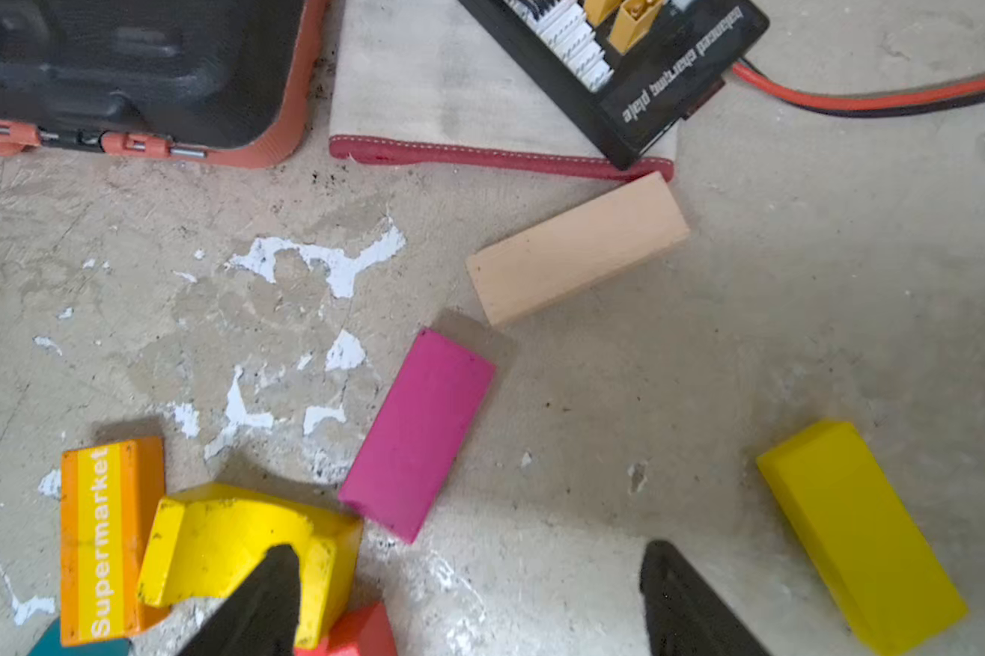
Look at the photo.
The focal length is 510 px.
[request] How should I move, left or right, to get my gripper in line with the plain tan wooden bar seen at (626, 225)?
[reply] right
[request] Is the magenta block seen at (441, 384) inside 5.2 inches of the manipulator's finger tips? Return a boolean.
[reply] True
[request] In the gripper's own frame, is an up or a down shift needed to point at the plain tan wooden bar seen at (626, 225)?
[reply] up
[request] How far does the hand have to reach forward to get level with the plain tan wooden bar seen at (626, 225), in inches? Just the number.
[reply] 4
